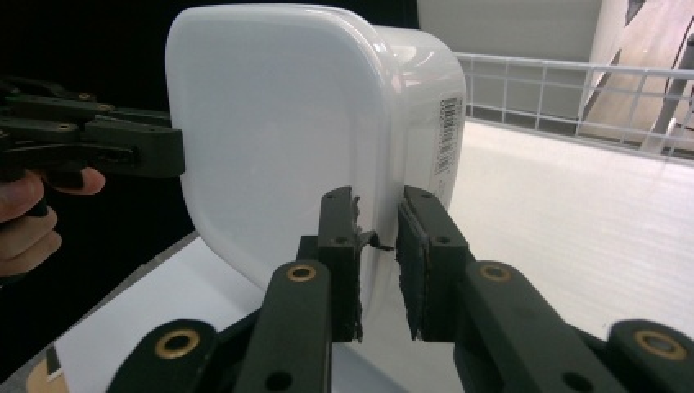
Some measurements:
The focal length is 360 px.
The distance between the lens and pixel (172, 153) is 173 mm.
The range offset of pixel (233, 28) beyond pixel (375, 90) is 37 mm.
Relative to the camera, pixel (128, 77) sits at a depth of 924 mm.
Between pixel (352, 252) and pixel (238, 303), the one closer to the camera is pixel (352, 252).
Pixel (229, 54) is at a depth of 143 mm.
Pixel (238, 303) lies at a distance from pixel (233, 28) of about 384 mm.
